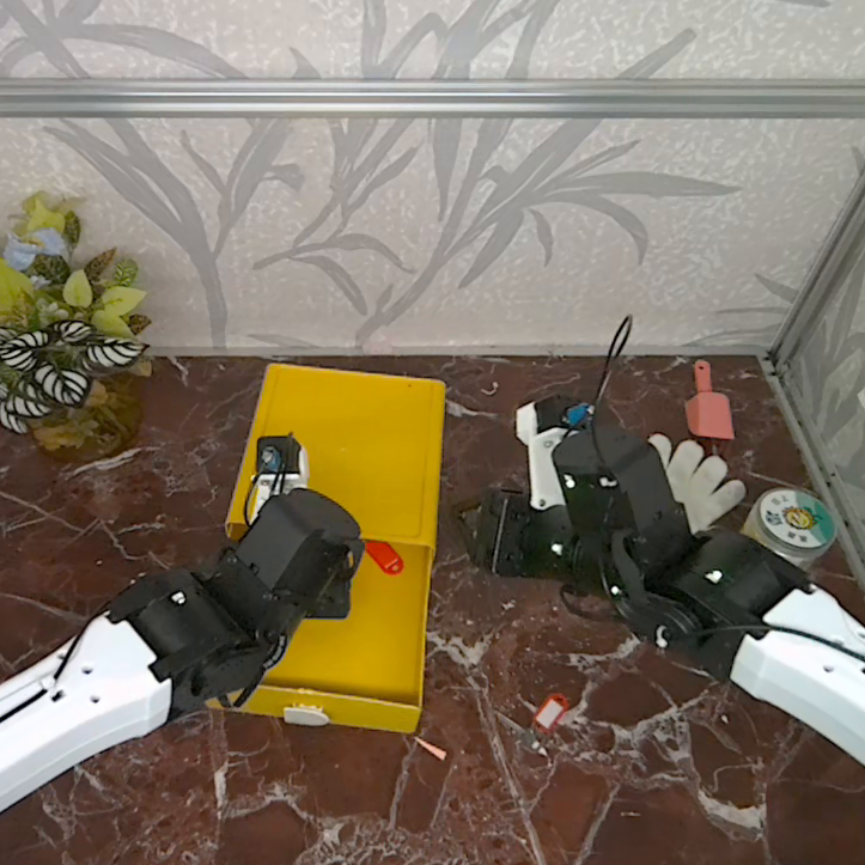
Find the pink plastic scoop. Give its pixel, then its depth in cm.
(711, 418), 113.2 cm
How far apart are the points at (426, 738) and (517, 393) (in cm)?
49.8
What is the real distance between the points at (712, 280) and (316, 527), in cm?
85.6
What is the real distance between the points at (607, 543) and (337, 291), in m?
0.67
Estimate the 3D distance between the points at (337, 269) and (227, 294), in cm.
15.6
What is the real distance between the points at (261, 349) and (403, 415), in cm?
43.1
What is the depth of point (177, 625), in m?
0.54
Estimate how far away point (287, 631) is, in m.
0.61
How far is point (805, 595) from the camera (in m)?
0.53
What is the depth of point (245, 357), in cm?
123.6
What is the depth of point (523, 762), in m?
0.88
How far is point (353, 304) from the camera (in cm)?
121.4
